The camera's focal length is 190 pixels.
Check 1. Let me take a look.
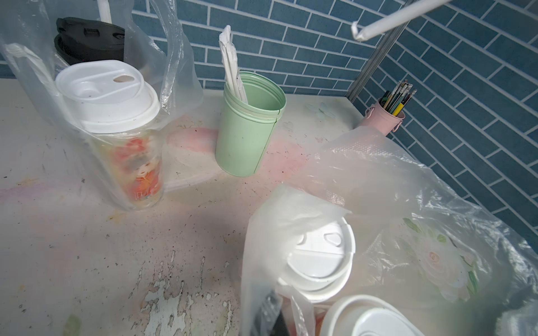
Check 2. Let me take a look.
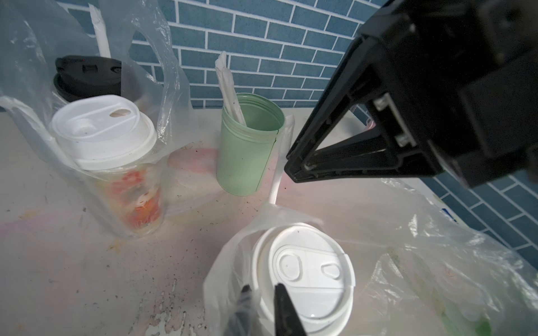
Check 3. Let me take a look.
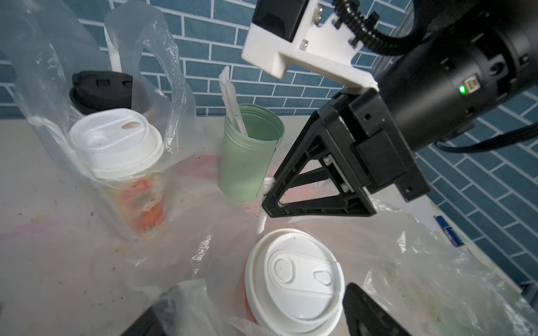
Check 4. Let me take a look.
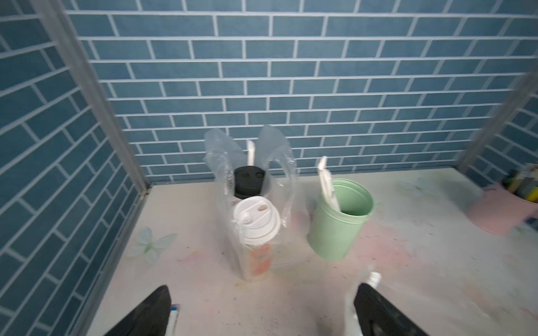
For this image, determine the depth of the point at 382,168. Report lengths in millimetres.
742 mm

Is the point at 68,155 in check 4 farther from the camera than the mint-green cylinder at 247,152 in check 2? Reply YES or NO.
YES

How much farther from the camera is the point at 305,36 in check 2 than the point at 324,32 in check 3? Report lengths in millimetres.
429 mm

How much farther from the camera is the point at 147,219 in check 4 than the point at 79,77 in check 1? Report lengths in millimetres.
355 mm

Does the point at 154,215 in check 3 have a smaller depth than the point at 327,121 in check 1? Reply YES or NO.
YES

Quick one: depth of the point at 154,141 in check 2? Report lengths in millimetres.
198 mm

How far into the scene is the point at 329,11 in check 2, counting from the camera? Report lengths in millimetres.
526 mm

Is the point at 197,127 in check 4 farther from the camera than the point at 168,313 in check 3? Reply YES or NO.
YES

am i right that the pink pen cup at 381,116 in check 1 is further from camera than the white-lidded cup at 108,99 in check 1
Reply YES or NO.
YES

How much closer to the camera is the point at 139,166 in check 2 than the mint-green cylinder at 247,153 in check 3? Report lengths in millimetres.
130 mm

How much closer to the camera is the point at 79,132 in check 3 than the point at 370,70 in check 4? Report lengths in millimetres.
328 mm

